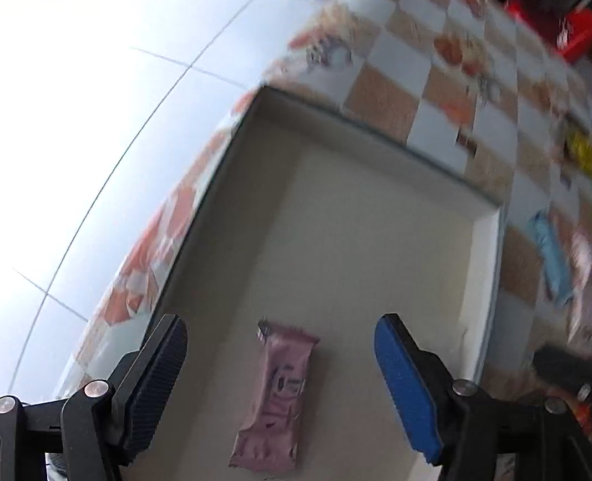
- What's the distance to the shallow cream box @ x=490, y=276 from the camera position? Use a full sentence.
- The depth of the shallow cream box @ x=490, y=276 is 227 mm.
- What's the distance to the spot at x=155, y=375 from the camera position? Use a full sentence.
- The depth of the spot at x=155, y=375 is 83 mm.
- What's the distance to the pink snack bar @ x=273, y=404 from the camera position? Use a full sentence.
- The depth of the pink snack bar @ x=273, y=404 is 181 mm.
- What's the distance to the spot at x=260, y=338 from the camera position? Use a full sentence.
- The depth of the spot at x=260, y=338 is 203 mm.
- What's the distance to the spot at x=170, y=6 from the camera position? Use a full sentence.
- The depth of the spot at x=170, y=6 is 944 mm.
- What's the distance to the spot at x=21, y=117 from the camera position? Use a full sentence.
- The depth of the spot at x=21, y=117 is 735 mm.
